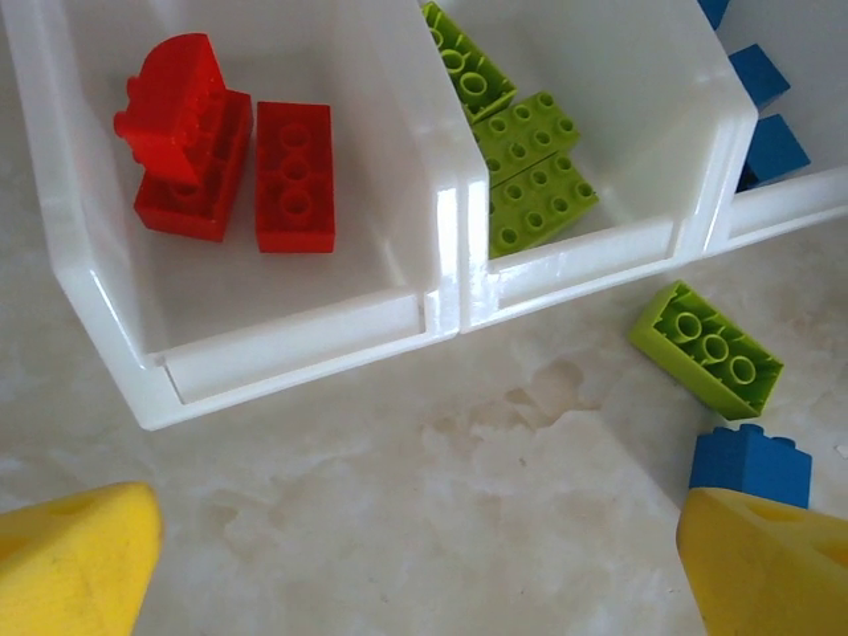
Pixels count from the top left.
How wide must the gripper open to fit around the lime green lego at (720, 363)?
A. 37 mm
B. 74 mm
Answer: A. 37 mm
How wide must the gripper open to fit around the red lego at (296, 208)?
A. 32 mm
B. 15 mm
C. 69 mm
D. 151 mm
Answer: A. 32 mm
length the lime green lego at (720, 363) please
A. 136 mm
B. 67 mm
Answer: B. 67 mm
